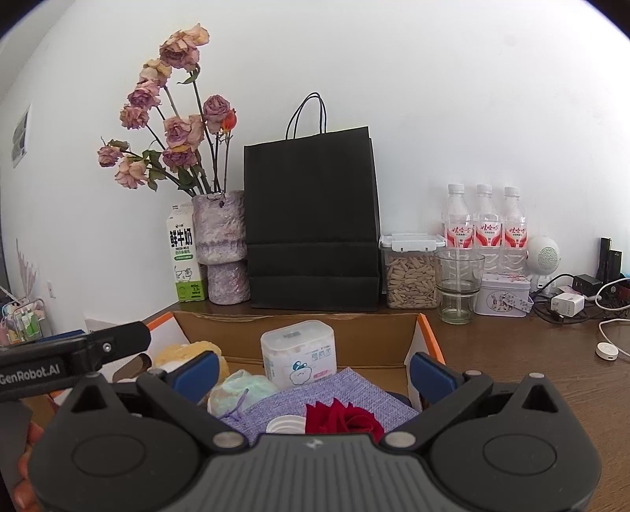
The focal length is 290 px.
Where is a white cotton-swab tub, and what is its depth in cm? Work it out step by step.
Location: (299, 353)
Opposite edges: (264, 364), (335, 344)
Size in pixels = √((335 - 264)² + (364 - 344)²) = 74 px
Physical size ≈ 6.5 cm
Depth = focal length × physical size / size in pixels = 290 × 6.5 / 74 = 25.5 cm
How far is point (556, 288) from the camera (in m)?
0.46
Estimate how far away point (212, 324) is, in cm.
36.3
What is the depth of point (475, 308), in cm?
45.2
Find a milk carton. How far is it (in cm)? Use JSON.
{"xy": [183, 256], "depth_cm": 62.9}
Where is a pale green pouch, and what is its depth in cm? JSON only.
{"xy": [240, 394], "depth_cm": 21.5}
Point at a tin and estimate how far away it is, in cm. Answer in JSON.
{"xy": [502, 299], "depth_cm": 42.6}
